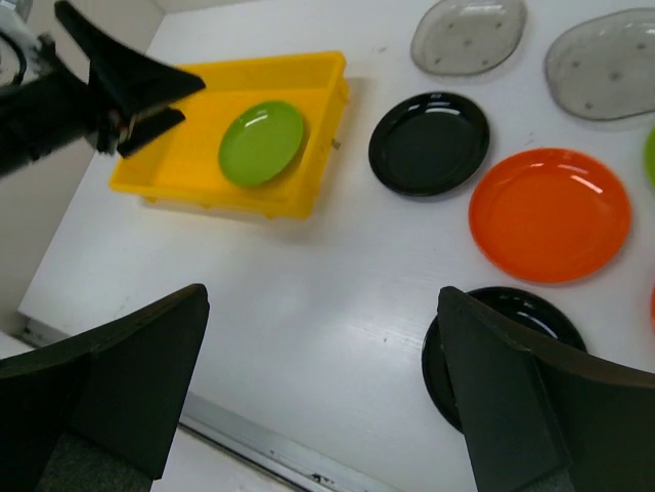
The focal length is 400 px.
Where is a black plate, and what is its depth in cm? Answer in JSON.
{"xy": [428, 146], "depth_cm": 50.8}
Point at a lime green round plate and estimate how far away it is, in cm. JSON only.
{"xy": [262, 140], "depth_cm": 62.4}
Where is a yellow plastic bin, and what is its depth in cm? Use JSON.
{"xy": [176, 168], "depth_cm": 69.1}
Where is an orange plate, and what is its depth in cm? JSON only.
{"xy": [549, 210], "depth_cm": 42.6}
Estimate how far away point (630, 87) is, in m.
0.438
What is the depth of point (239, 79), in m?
0.659
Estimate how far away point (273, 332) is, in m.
0.508
